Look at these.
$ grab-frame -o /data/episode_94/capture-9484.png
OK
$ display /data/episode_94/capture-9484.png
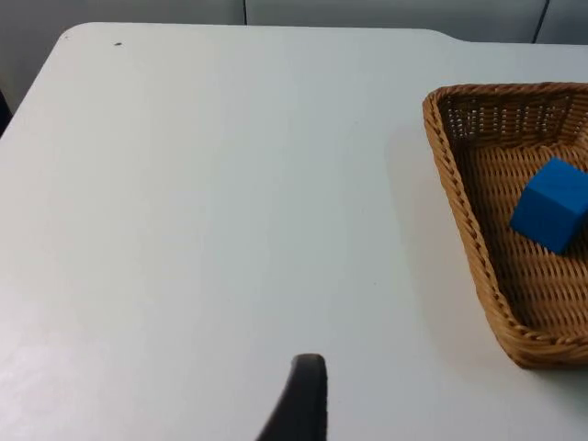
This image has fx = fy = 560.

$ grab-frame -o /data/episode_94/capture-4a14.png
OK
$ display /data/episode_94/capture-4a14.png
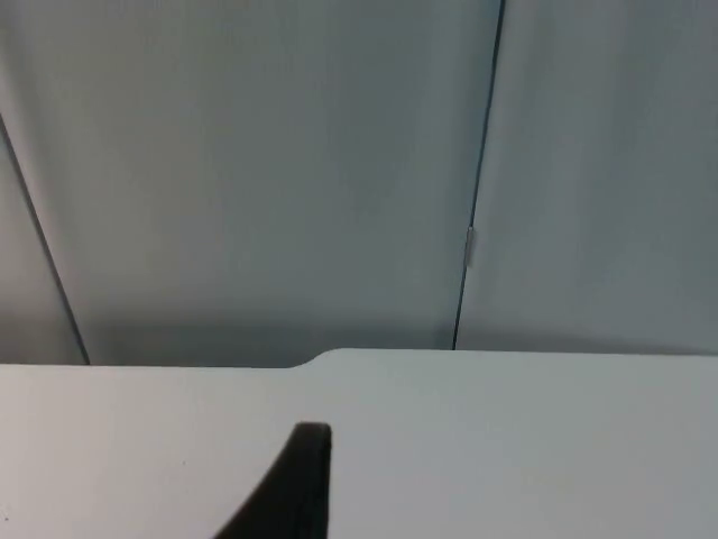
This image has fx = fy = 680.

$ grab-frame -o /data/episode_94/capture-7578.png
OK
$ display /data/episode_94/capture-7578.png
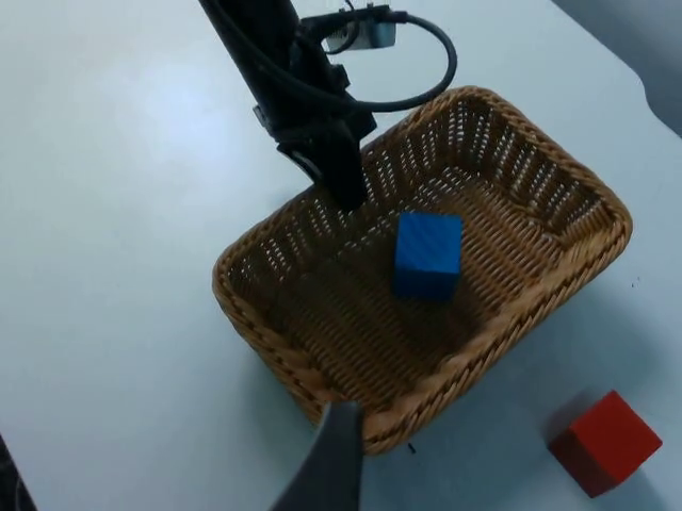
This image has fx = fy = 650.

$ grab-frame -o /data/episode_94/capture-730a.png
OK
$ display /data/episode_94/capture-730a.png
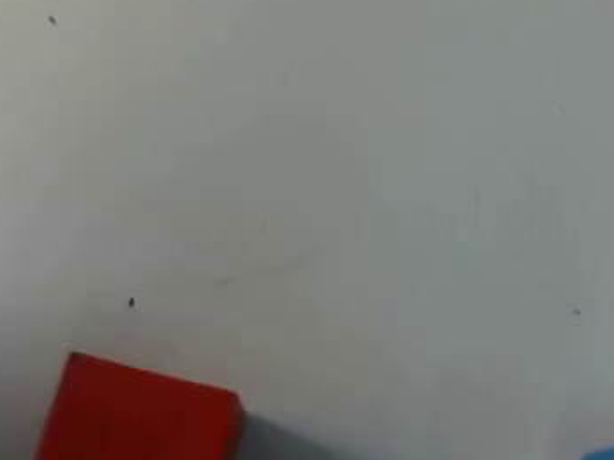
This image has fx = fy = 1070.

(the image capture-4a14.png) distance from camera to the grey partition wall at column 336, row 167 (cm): 61
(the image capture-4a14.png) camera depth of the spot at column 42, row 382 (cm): 68
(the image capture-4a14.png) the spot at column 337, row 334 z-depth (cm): 75
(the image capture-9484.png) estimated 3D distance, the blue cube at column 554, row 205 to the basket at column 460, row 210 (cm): 8
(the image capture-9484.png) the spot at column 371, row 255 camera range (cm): 50
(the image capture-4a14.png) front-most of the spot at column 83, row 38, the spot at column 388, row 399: spot at column 83, row 38
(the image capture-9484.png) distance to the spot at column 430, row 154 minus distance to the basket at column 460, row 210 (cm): 14
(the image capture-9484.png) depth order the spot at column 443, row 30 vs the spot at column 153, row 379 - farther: spot at column 443, row 30
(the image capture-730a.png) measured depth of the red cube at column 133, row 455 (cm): 29
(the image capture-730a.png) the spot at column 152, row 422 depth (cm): 29
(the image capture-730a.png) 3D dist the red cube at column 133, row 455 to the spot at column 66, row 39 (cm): 17
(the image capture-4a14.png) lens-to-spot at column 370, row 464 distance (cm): 61
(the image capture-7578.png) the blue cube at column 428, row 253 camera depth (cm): 50
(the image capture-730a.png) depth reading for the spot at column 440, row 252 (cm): 36
